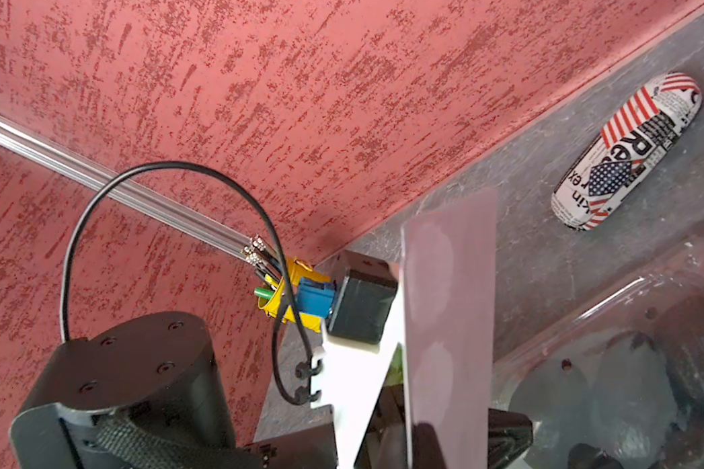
The camera is separated from the flag-printed oval case seen at <640, 132> by 400 mm.
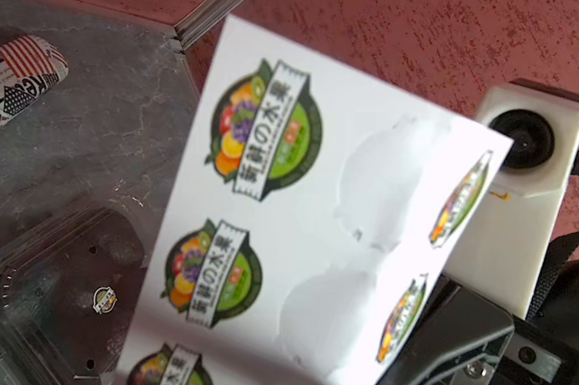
The camera is separated from the sticker seen at <268, 115> by 77 mm.
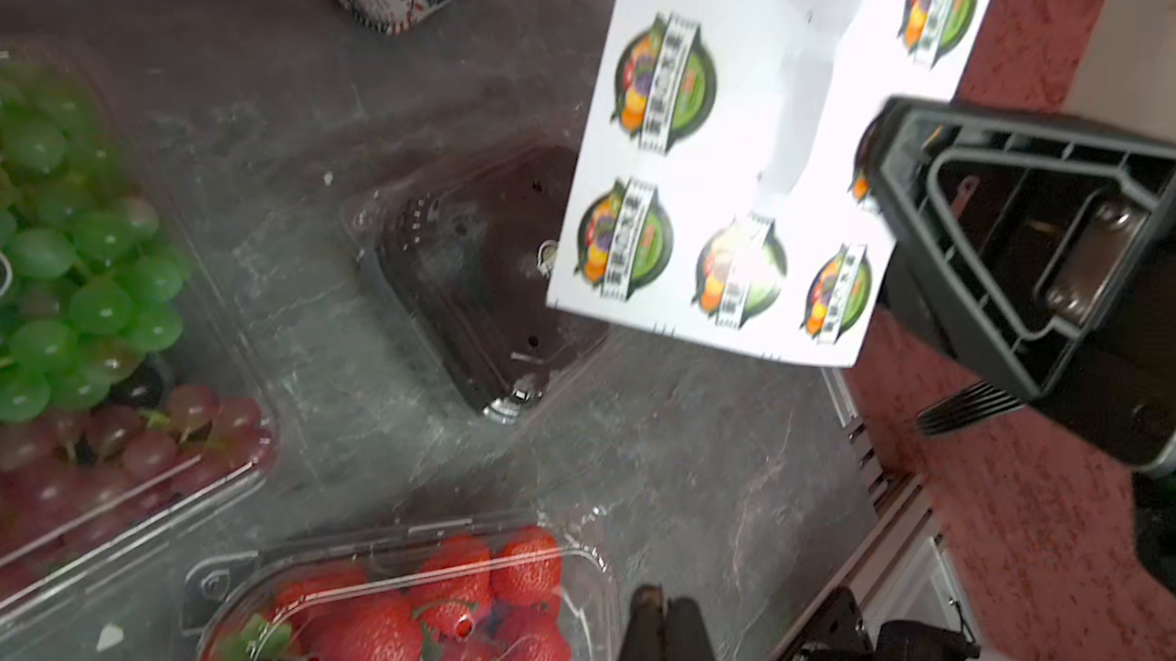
The camera is separated from the sticker seen at <667, 84> by 115 mm.
